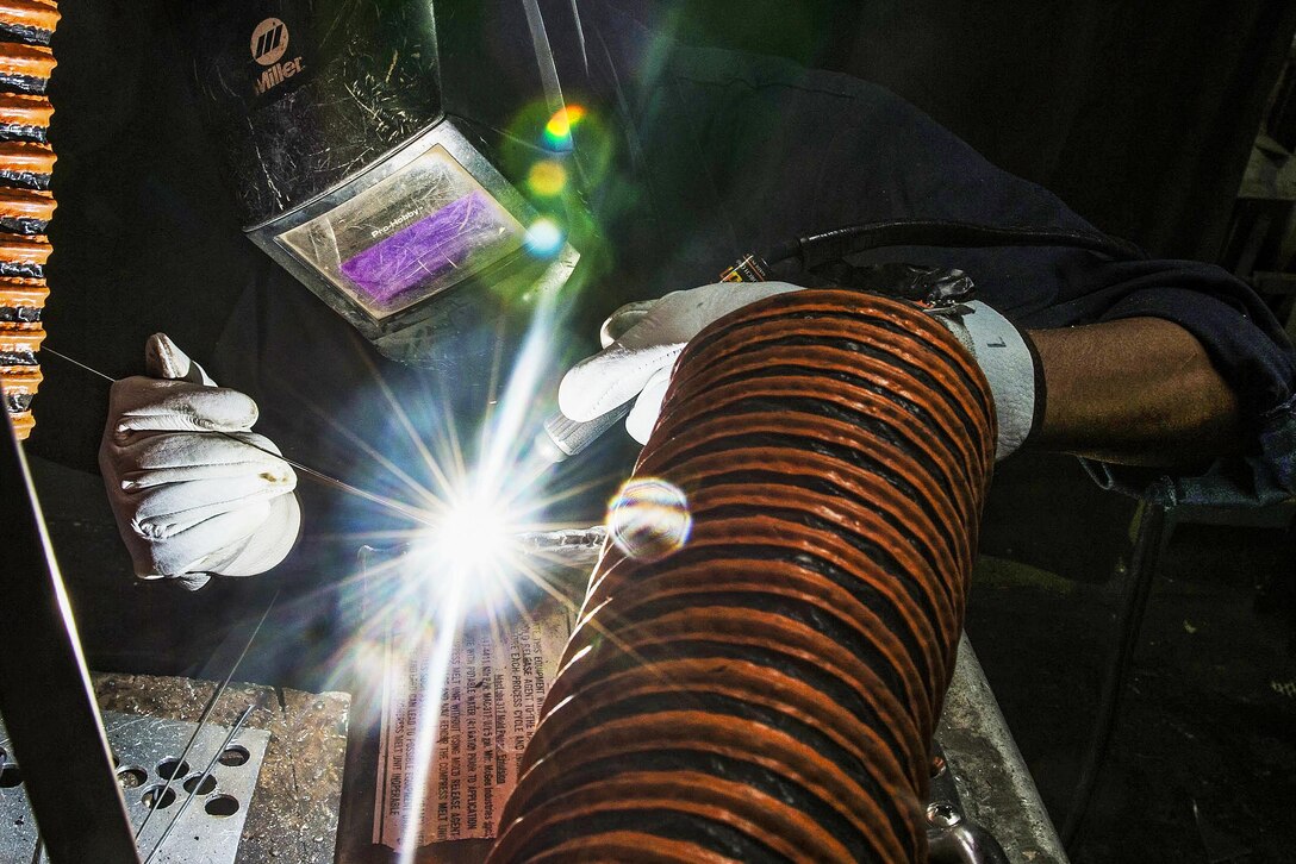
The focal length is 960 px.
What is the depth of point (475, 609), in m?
0.487
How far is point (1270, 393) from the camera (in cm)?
47.8
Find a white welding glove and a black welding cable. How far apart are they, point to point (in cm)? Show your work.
White welding glove: at (703, 306), depth ~ 48.0 cm
Black welding cable: at (940, 237), depth ~ 58.0 cm
Offset across the image ~ 15.9 cm
Depth offset = 58.0 - 48.0 = 10.0 cm
Straight-line distance = sqrt(offset across the image**2 + depth offset**2) = sqrt(15.9**2 + 10.0**2) = 18.8 cm
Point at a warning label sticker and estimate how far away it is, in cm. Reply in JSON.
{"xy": [461, 726], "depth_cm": 43.3}
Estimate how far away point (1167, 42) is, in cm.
76.6
